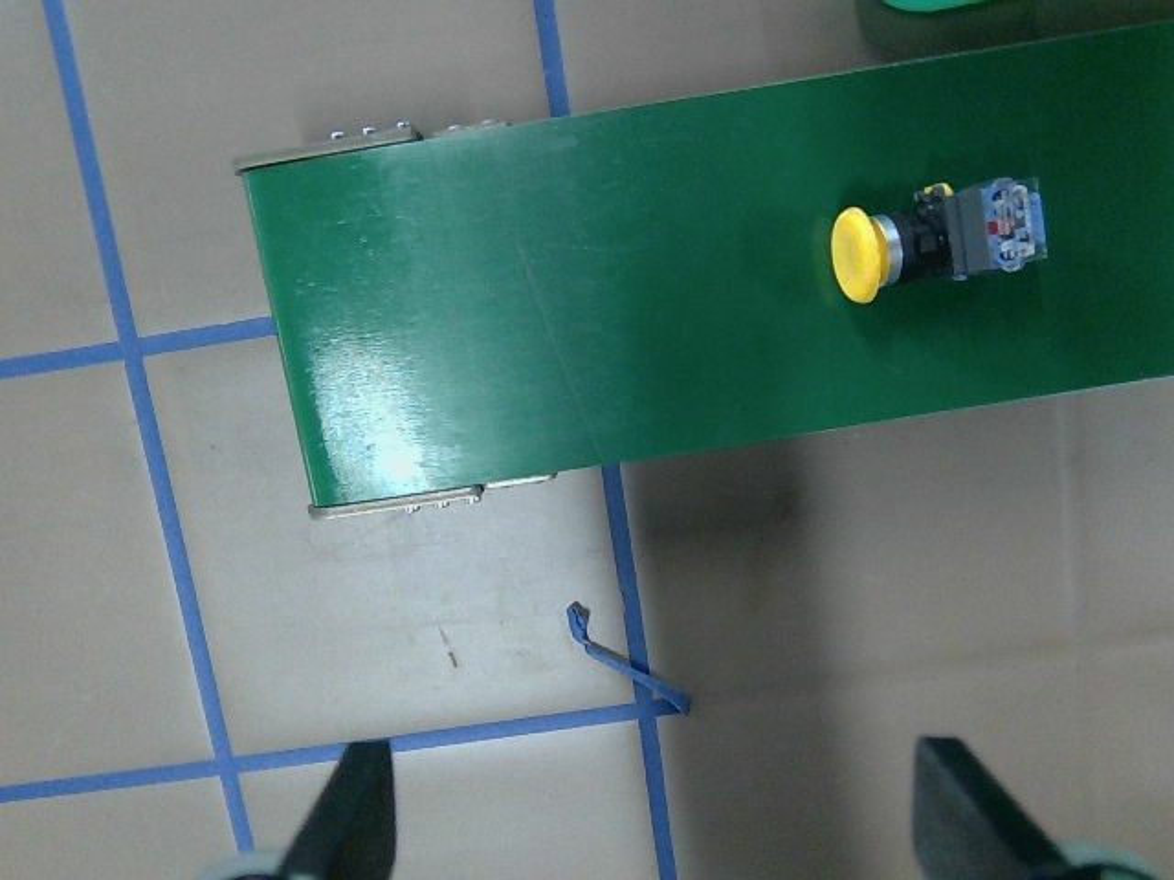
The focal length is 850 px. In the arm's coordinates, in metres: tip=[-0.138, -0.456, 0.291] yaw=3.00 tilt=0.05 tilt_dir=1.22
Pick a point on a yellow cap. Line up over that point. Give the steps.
Yellow cap: at (857, 237)
Going straight down, the gripper lands at: (621, 464)
Error right in the picture ≈ 0.091 m
Error up in the picture ≈ 0.109 m
Picture right, in the arm's axes = (cos(yaw), sin(yaw)) = (cos(3.00), sin(3.00)) = (-0.990, 0.141)
Picture up, in the arm's axes = (-sin(yaw), cos(yaw)) = (-0.141, -0.990)
Move = error right × picture right + error up × picture up = 0.091 × (-0.990, 0.141) + 0.109 × (-0.141, -0.990) = (-0.105, -0.095) m
Target = tip + move = (-0.138, -0.456) + (-0.105, -0.095) = (-0.243, -0.551) m
Distance to move = √((-0.105)² + (-0.095)²) = 0.142 m
Lined up to begin with (within 0.02 m)? 0.142 ≥ 0.02, so no
